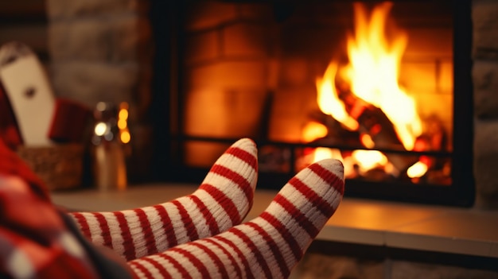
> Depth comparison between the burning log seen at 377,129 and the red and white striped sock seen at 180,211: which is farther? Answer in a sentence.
Of the burning log seen at 377,129 and the red and white striped sock seen at 180,211, the more remote from the camera is the burning log.
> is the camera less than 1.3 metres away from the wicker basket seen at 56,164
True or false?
False
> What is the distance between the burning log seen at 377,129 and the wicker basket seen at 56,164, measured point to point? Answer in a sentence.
The estimated distance from the wicker basket seen at 56,164 to the burning log seen at 377,129 is 0.84 metres.
